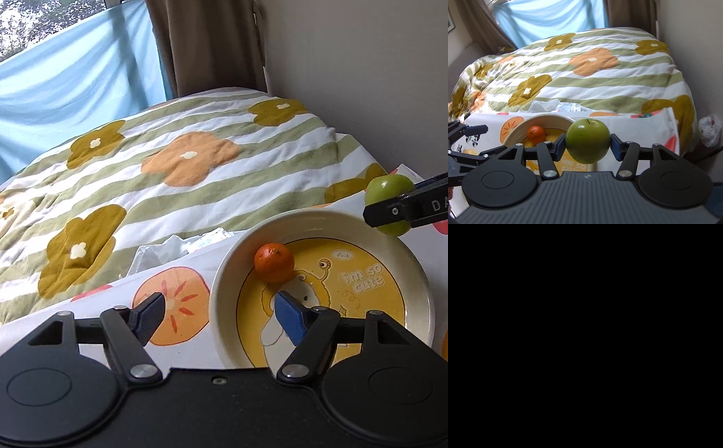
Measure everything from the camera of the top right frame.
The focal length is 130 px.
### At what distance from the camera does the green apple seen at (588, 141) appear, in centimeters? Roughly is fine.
About 12 centimeters from the camera.

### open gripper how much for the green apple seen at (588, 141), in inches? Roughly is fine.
It measures about 2 inches.

